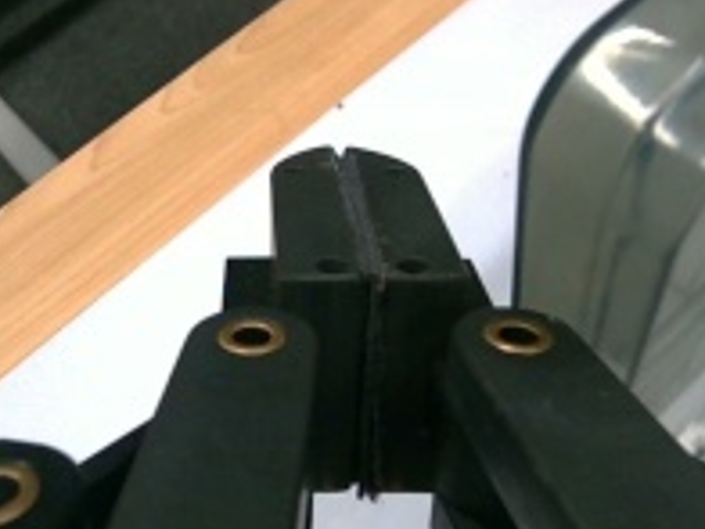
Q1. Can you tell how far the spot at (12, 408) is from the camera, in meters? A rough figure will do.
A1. 0.25 m

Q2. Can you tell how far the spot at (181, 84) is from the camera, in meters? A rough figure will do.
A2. 0.36 m

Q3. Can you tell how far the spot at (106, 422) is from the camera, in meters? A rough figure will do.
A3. 0.24 m

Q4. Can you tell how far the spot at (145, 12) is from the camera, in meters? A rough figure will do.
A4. 1.58 m

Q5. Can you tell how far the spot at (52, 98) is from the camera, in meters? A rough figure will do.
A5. 1.46 m

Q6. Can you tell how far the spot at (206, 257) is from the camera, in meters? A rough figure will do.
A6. 0.27 m

